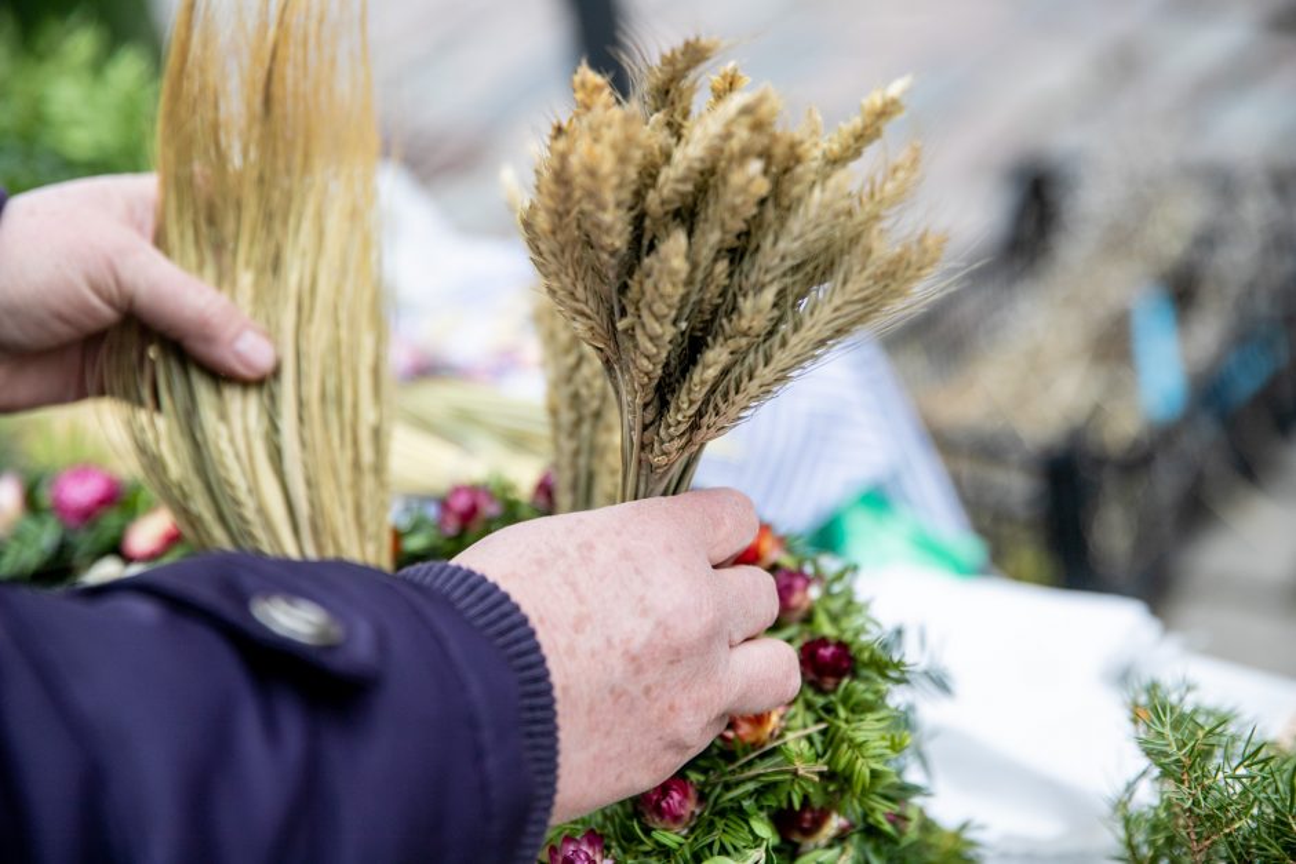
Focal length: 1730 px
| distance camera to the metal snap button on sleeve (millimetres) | 385 |
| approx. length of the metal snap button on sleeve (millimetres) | 22 |
